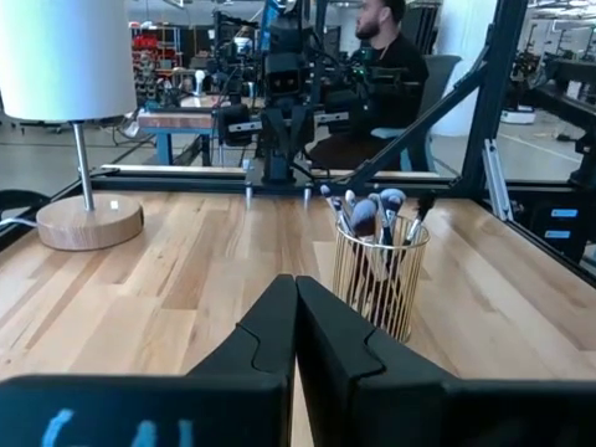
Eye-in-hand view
Question: What's the depth to point (22, 291)? Use centimetres. Leave out the unit.
Answer: 41.0

Question: what is distance of point (501, 356) to the camera
Use centimetres. Leave out the unit.
Answer: 36.6

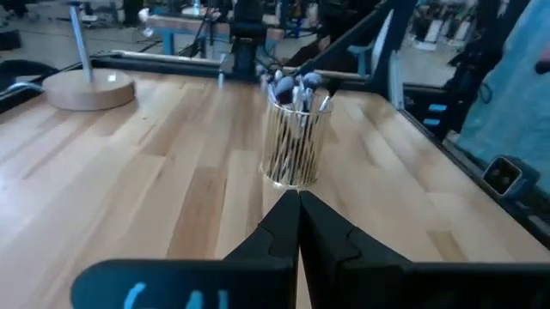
Question: What's the depth to point (15, 54)? Use centimetres. Leave out the unit.
Answer: 293.2

Question: what is distance of point (528, 150) to the camera
Use centimetres. Leave out the unit.
Answer: 197.2

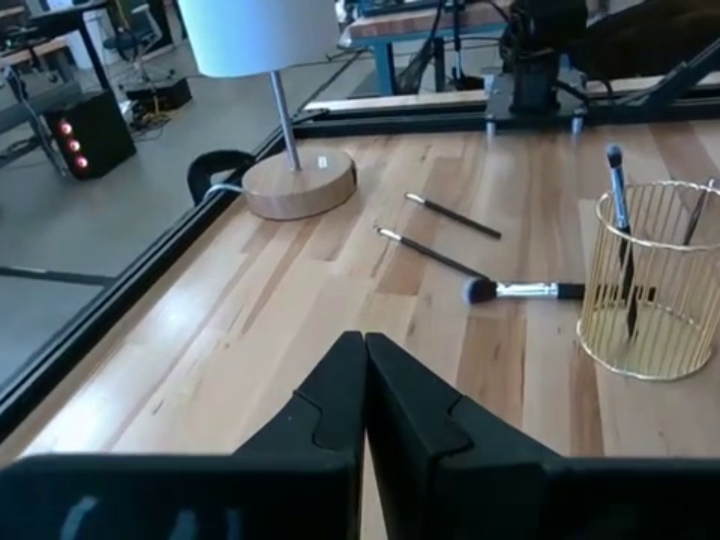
Question: What's the depth to point (108, 134)? Use centimetres. Leave out the unit.
Answer: 330.8

Question: what is distance of point (386, 476) to the camera
Use centimetres. Leave out the unit.
Answer: 8.5

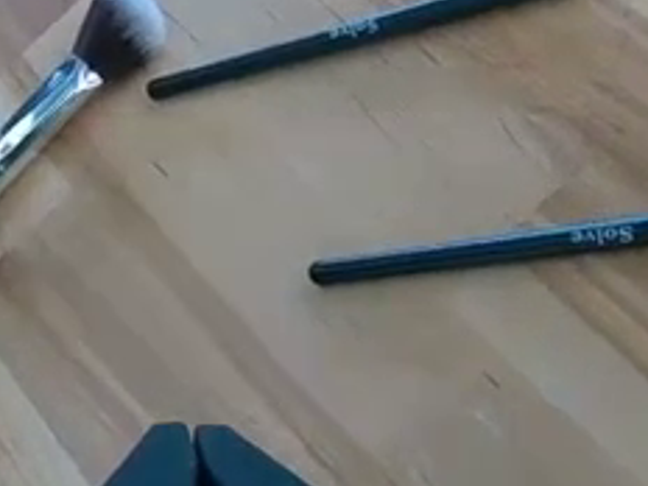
Question: What's the depth to point (138, 386)? Use centimetres. Leave out the unit.
Answer: 21.3

Question: what is distance of point (138, 322) to the camera
Use centimetres. Leave out the unit.
Answer: 21.9

